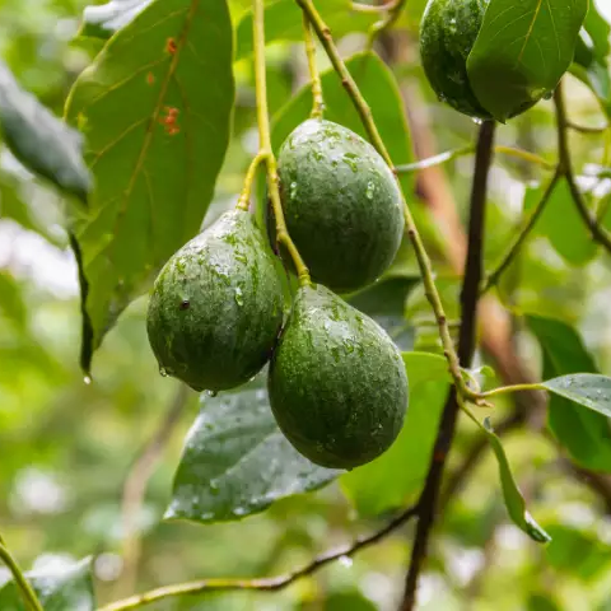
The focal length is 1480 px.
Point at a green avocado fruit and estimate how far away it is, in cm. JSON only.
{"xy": [336, 382], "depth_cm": 77.5}
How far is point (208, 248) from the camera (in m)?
0.791
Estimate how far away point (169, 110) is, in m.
0.998
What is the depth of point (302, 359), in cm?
77.7
